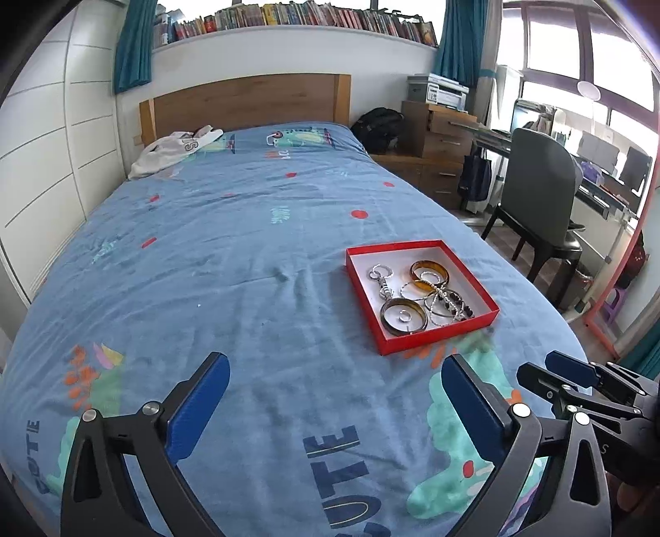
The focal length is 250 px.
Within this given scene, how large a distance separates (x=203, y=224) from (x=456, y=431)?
669 mm

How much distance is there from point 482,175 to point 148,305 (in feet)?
6.49

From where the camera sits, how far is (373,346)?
1.101ft

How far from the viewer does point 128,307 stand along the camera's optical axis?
1.161ft

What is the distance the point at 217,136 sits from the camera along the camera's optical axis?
1225mm

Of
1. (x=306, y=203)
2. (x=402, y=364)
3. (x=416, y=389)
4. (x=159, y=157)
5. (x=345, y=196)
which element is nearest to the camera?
(x=416, y=389)

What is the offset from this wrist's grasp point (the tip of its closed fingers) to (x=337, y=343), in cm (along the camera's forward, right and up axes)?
(20.5, 0.3, -4.8)

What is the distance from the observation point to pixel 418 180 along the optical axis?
1.73 metres

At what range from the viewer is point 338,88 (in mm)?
1443

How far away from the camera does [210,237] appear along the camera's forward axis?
528mm

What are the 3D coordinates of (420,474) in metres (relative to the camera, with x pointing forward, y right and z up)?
(0.209, 0.094, -0.211)

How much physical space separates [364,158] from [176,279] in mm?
1102

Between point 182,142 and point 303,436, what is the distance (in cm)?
154.7

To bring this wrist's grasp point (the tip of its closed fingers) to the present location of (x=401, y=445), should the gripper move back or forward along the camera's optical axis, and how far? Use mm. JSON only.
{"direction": "forward", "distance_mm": 106}

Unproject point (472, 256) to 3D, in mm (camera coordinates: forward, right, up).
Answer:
(512, 310, 58)

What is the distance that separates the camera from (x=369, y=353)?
32.7 centimetres

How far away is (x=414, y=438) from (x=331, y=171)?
92.4 centimetres

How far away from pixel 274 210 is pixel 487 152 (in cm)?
176.9

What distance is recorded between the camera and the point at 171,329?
1.099ft

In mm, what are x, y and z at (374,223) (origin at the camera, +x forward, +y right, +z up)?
(605, 95, 142)

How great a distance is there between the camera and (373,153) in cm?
159.5

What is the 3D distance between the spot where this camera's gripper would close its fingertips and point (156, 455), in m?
0.10

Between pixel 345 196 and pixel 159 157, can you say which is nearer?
pixel 345 196

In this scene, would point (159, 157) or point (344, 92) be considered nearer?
point (159, 157)

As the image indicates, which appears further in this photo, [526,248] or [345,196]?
[526,248]

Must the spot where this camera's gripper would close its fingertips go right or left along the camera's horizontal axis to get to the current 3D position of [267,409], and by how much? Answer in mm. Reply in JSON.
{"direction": "left", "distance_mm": 79}

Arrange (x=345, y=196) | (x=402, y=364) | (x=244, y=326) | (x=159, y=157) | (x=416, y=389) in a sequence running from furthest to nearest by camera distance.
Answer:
(x=159, y=157) → (x=345, y=196) → (x=244, y=326) → (x=402, y=364) → (x=416, y=389)
